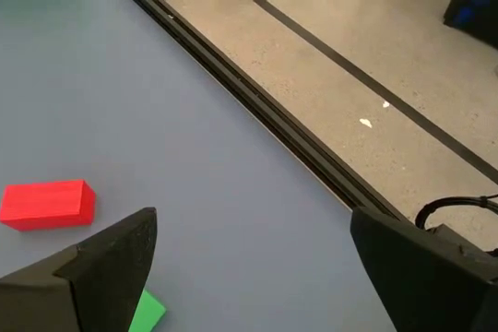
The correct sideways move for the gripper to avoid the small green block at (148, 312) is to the right.
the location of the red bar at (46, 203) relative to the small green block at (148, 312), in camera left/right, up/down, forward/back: 3.3 inches left, 2.9 inches up and 0.8 inches forward
